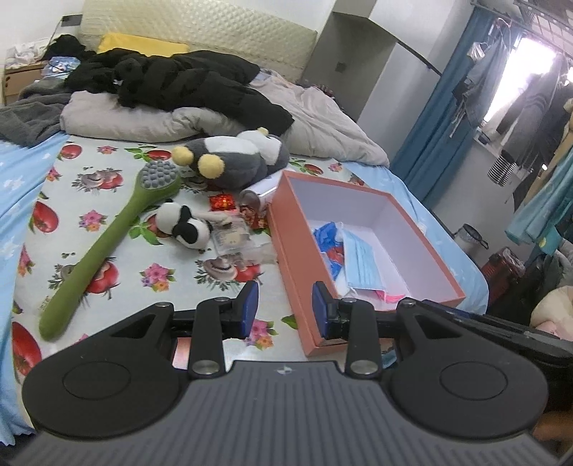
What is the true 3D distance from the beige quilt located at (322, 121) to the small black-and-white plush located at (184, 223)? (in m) 0.942 m
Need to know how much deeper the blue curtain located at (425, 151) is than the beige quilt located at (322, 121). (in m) 1.152 m
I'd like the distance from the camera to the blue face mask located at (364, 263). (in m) 0.551 m
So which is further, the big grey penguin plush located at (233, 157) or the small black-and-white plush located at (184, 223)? The big grey penguin plush
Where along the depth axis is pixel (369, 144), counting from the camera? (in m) 1.241 m
